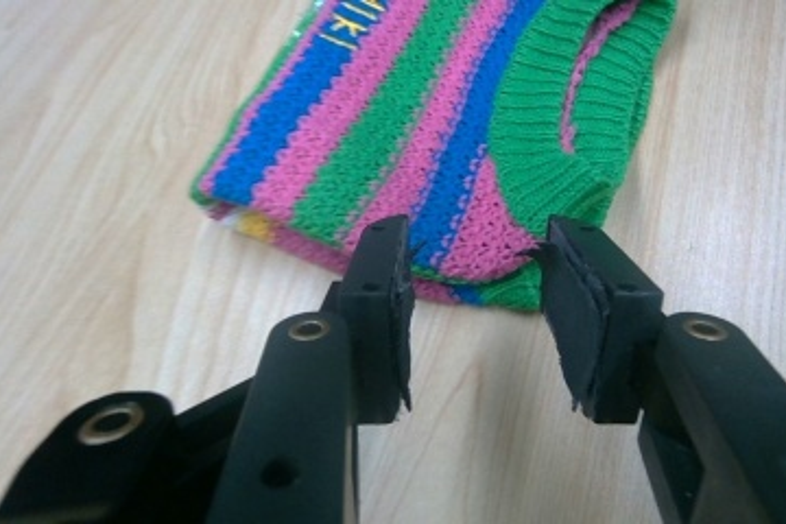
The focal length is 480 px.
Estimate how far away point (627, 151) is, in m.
0.15
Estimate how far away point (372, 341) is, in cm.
8.0
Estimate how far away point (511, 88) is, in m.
0.16
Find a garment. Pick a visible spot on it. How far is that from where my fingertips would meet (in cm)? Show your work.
Where the fingertips would meet: pixel (485, 270), depth ≈ 11.2 cm
Garment: pixel (444, 112), depth ≈ 15.7 cm
Ahead = object depth - fingertip depth = 15.7 - 11.2 = 4.5 cm
Right of the fingertips ≈ -1.0 cm
Down from the fingertips ≈ -5.2 cm
Total distance = √(ahead² + right² + down²) = √(4.5² + (-1.0)² + (-5.2)²) = 6.9 cm
